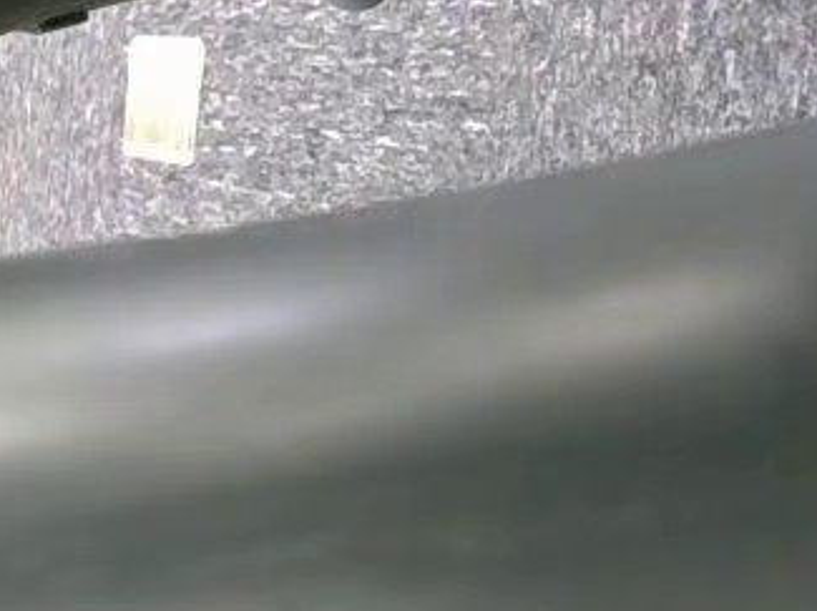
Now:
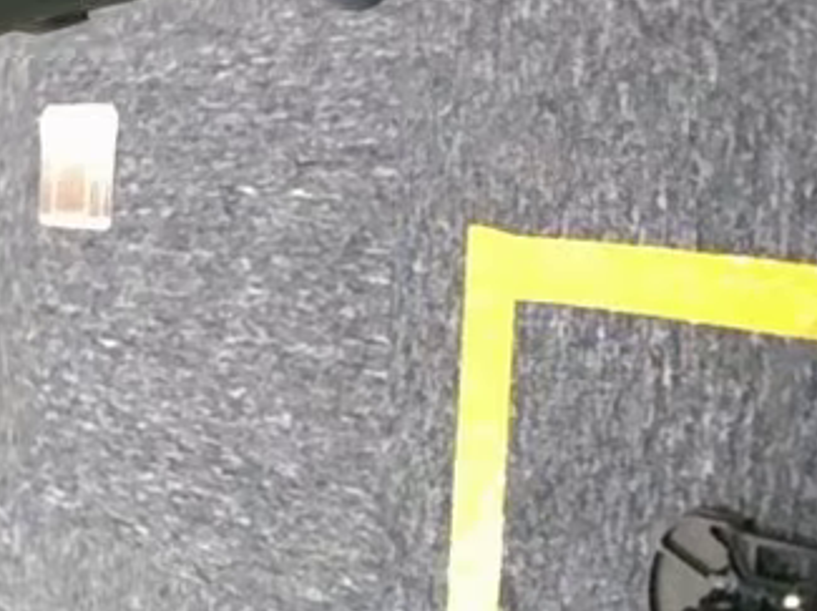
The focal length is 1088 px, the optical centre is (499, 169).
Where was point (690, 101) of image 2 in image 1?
[801, 74]
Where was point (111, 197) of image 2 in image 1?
[195, 132]
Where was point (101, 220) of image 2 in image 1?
[184, 154]
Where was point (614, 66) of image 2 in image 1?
[722, 32]
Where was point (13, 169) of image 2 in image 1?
[100, 98]
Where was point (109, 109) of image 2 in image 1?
[196, 43]
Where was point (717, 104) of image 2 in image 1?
out of view
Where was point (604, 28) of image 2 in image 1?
out of view
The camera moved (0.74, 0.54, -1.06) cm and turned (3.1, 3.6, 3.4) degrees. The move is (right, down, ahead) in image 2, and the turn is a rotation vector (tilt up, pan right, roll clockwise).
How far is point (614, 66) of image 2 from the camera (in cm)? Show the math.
In image 1: (722, 32)
Lens distortion: small
Corrected for the turn = (722, 32) rotated by (-3.1, -3.6, -3.4) degrees = (644, 82)
Parallax in x = 644 − 614 = 30 px
Pixels from centre = 644 − 499 = 145 px
Depth = (focal length × move right − pixels from centre × move ahead) ÷ parallax = (1088 × 0.74 − 145 × (-1.06)) ÷ 30 = (805.12 − (-153.7)) ÷ 30 = 958.82 ÷ 30 = 32.0 cm
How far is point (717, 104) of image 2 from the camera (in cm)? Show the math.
In image 1: out of view, so can't triangulate
Depth by eye ≈ 29.8 cm
